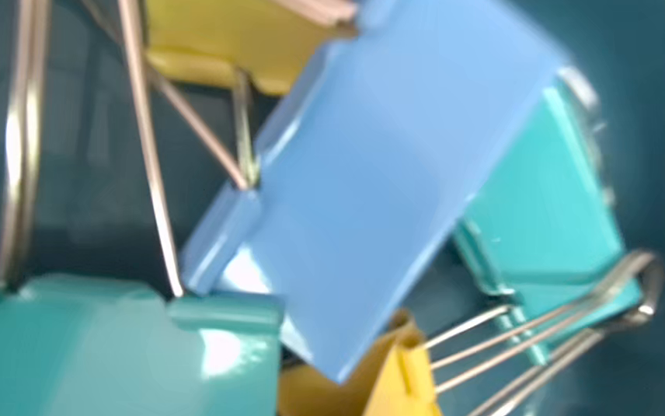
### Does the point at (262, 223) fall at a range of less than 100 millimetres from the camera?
yes

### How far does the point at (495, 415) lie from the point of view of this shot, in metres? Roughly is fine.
0.11 metres

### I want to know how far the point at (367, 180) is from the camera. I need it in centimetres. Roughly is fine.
8 centimetres

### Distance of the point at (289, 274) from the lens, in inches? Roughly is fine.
3 inches

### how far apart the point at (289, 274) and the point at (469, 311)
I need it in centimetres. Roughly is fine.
5 centimetres

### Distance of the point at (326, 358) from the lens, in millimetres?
80 millimetres

